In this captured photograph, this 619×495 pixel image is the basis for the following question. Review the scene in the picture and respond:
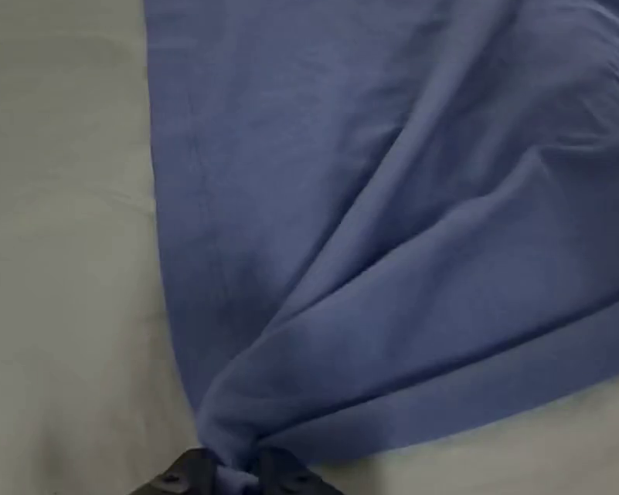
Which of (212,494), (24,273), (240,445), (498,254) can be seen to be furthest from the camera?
(498,254)

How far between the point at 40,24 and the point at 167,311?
0.838ft

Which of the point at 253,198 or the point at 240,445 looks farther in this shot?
the point at 253,198

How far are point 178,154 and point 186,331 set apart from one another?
77 millimetres

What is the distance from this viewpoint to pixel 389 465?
123mm

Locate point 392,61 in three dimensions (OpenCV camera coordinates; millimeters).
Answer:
(46, -98, 219)

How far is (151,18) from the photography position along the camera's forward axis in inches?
9.48

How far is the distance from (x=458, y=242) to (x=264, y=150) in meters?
0.083

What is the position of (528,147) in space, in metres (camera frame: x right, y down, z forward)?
(0.106, -0.047, 0.192)

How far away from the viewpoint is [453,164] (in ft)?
0.596

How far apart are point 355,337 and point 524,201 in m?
0.096

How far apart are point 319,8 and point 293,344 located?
21.8 cm

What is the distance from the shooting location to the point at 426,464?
0.408 ft

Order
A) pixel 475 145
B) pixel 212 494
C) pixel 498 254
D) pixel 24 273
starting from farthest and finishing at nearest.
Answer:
pixel 475 145 > pixel 498 254 > pixel 24 273 > pixel 212 494

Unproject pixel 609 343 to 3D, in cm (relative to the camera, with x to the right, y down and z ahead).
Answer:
(11.8, 3.5, 14.5)

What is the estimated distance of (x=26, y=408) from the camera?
10.9 centimetres

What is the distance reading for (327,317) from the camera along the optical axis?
0.444 feet

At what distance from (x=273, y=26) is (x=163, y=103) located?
91mm

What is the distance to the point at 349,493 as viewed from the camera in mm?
116

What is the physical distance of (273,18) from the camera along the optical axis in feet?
0.791

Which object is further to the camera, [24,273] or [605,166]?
[605,166]

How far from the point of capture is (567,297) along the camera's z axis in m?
0.153
